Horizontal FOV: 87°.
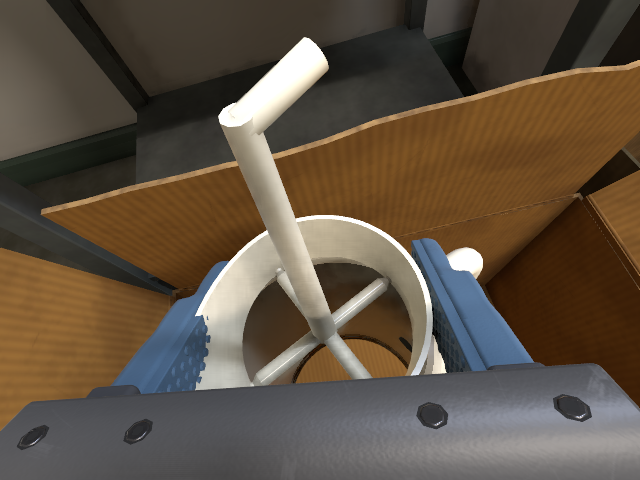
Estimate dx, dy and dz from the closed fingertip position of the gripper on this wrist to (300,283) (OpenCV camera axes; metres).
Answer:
(-0.007, -0.002, -0.066)

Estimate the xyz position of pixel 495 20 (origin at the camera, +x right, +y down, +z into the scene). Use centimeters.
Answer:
(37.4, -46.8, 72.4)

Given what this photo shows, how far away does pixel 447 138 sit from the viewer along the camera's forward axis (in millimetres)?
286

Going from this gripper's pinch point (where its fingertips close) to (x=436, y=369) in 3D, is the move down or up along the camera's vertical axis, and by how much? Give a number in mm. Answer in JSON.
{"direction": "down", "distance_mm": 37}

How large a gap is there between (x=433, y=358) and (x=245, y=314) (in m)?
0.076

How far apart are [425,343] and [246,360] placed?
15.6 centimetres

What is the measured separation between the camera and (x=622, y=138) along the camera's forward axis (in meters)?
0.340

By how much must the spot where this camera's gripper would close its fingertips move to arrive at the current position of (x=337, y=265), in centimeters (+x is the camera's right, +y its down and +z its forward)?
(1.0, 0.3, 7.2)

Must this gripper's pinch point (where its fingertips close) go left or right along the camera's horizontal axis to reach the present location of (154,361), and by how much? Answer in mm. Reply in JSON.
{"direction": "left", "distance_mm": 48}

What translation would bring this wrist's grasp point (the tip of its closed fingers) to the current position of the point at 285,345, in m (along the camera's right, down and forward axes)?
(-0.032, 0.077, 0.139)

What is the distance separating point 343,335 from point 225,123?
337mm

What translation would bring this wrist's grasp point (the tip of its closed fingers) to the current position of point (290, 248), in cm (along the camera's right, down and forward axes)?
(-0.8, -1.2, -8.1)

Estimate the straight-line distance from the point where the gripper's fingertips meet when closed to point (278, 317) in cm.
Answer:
11.3

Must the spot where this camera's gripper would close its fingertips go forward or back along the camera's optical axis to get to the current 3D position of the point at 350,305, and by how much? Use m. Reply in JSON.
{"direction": "back", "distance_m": 0.020}

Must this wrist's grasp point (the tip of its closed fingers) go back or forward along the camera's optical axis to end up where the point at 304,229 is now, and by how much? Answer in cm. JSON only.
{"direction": "back", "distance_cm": 2.0}

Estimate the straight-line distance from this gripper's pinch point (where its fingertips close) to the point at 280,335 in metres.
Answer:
0.139

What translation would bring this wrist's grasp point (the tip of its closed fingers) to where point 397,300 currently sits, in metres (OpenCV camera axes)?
(0.053, 0.029, 0.088)

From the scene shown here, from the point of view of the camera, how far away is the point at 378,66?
80.4 centimetres

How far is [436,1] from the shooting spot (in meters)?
0.880

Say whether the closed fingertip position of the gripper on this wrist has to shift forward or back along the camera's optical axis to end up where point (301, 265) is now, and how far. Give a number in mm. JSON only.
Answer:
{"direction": "back", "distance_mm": 73}
